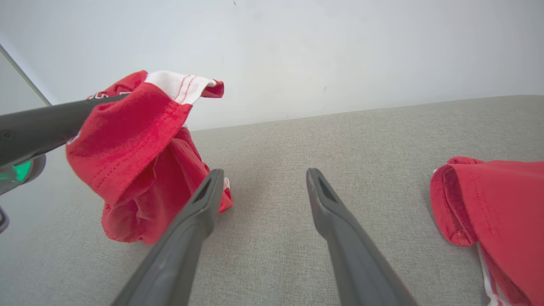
[INFO] estimated depth of the garment at column 136, row 140 (inches): 5.2
[INFO] estimated depth of the folded jersey at column 502, row 199 (inches): 6.5
[INFO] estimated depth of the spot at column 318, row 21 (inches): 18.5
[INFO] estimated depth of the spot at column 256, row 279 (inches): 8.3
[INFO] estimated depth of the spot at column 108, row 14 (inches): 22.6
[INFO] estimated depth of the spot at column 420, row 58 (inches): 18.3
